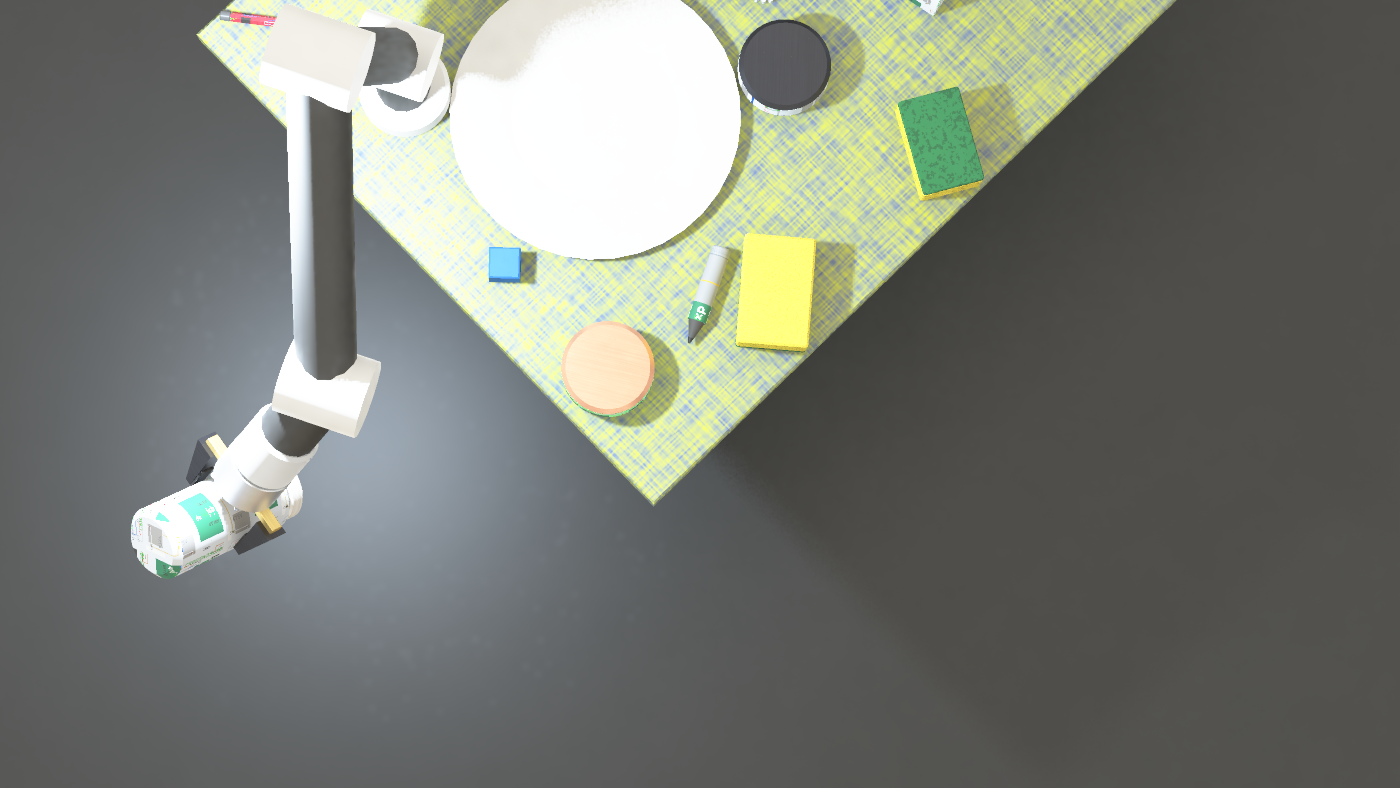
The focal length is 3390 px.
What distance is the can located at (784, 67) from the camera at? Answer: ~10.2 feet.
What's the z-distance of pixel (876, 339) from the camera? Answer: ~12.3 feet.
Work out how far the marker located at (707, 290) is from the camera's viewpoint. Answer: ~10.2 feet.
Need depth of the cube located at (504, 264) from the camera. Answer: ~10.1 feet.
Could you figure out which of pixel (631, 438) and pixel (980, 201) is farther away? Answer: Pixel (980, 201).
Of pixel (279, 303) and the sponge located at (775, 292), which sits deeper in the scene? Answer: Pixel (279, 303).
